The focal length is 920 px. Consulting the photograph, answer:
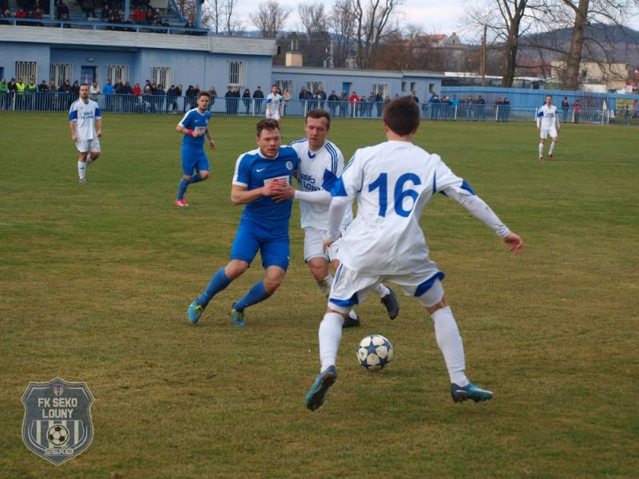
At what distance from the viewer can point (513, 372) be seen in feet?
21.1

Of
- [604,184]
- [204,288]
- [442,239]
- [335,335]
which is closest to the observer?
[335,335]

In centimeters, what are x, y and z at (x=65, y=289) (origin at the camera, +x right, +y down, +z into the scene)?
(-247, 49, 893)

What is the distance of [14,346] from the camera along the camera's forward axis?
6789 mm

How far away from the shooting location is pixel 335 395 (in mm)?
5895

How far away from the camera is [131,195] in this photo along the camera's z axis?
54.4 ft

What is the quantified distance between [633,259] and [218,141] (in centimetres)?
2060

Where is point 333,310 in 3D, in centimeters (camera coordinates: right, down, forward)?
(9, 44, 568)

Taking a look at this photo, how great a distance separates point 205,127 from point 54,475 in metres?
11.5

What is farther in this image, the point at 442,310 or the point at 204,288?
the point at 204,288

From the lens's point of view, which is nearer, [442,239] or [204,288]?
[204,288]

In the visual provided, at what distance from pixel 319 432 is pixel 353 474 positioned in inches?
25.2

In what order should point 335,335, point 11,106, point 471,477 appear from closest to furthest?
point 471,477
point 335,335
point 11,106

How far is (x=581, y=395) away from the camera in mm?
5949

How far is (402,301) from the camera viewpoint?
348 inches

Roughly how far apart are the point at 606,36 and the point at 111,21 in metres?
34.3

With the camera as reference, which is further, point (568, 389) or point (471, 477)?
point (568, 389)

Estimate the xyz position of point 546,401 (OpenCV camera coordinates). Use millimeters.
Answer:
(1435, 1027, 5793)

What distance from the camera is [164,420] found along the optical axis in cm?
531

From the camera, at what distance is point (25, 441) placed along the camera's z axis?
15.9 feet

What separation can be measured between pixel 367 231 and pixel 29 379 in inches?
95.9

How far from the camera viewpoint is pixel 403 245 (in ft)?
17.6

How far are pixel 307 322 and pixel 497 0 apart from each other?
65.6 m
